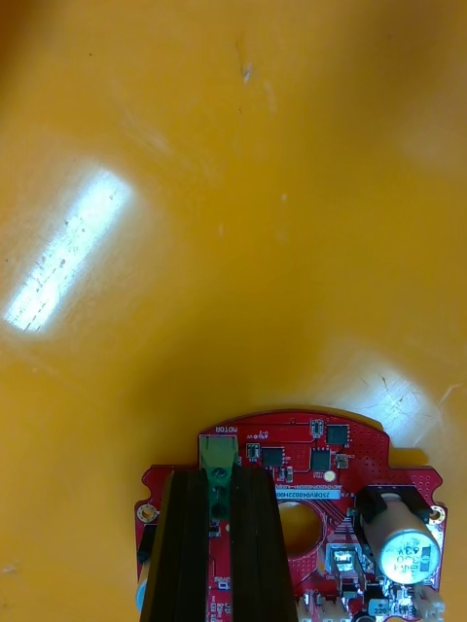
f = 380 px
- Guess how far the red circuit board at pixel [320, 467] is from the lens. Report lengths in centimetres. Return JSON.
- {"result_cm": 11.2}
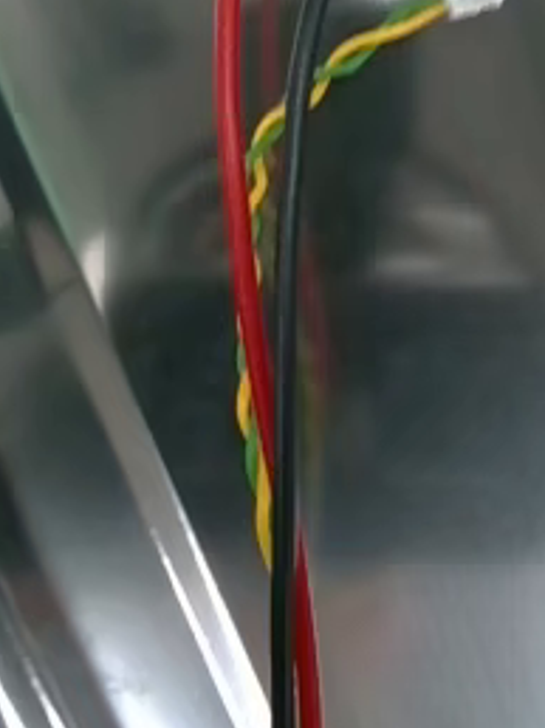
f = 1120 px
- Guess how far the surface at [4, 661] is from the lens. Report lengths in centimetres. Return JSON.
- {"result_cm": 14.7}
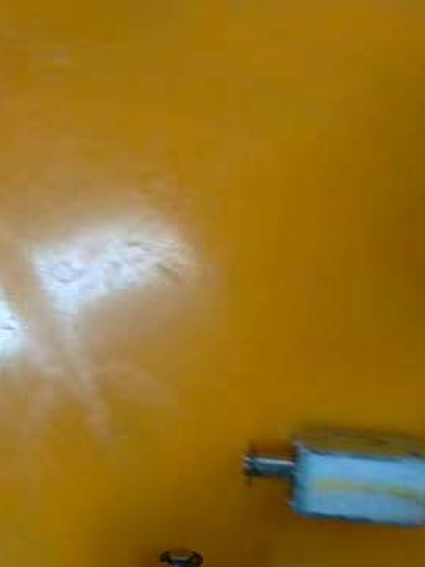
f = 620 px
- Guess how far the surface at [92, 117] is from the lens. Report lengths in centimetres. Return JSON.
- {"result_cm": 10.0}
